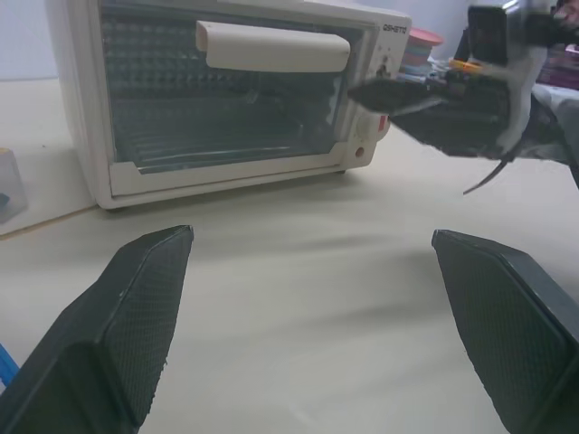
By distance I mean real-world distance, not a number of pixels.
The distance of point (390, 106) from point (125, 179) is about 21.7 cm.
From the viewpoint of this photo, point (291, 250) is 30.7 cm away.
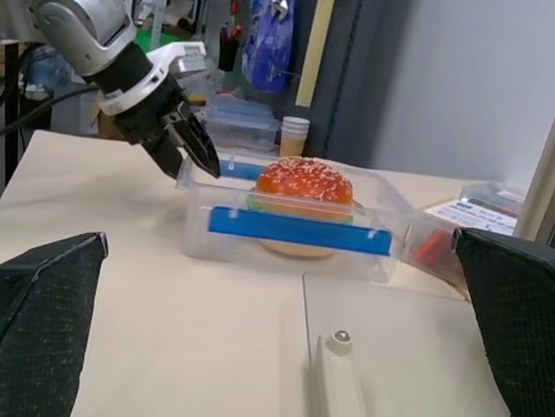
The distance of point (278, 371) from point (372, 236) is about 17.0 cm.
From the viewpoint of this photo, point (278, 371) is 29.9 cm away.
